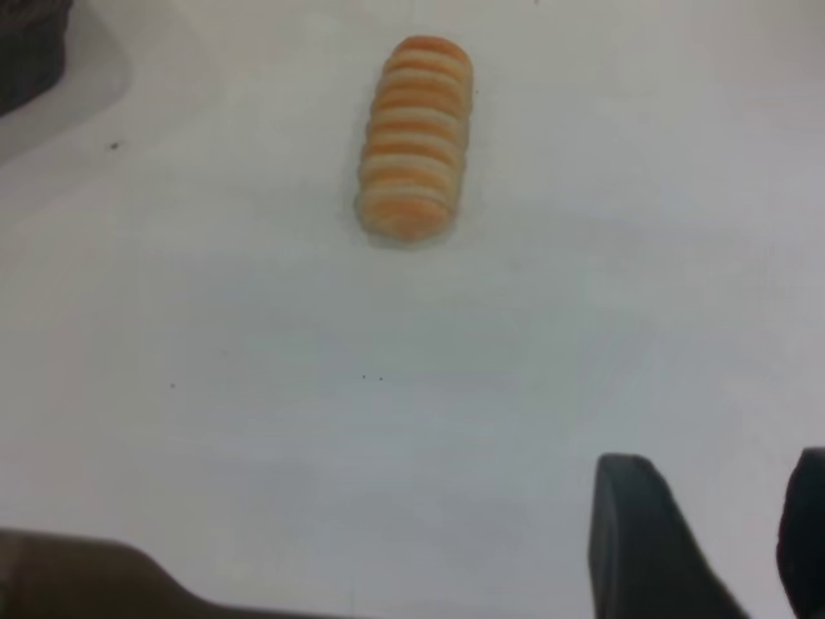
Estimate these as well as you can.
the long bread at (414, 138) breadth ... 63 mm.
